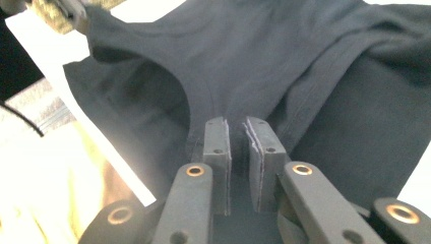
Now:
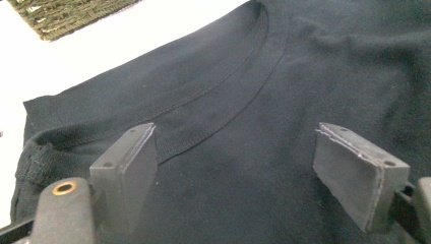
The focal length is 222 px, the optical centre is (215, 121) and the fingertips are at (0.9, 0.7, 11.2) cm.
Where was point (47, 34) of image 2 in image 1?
[61, 30]
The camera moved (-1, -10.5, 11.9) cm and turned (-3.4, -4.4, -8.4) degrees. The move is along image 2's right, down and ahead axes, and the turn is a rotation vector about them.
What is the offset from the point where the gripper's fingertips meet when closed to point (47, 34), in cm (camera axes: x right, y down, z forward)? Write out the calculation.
Same point in image 1: (61, 30)
Lens distortion: small
Corrected for the turn = (61, 30) rotated by (3.4, 4.4, 8.4) degrees = (96, -1)
Shift in x = 96 - 47 = 49 px
Pixels from centre = 96 - 215 = -119 px
Depth = (focal length * move right - pixels from centre * move ahead) / shift = (222 * (-1) - (-119) * 11.9) / 49 = (-222 - (-1416.1)) / 49 = 1194.1 / 49 = 24.4 cm
Right of the camera ~ -18.7 cm
Down from the camera ~ -9.8 cm
Offset = (right, down, depth) - fingertips = (-18.7, -9.8, 24.4) - (0.9, 0.7, 11.2) = (-19.6, -10.5, 13.2) cm
Between the fingers? no
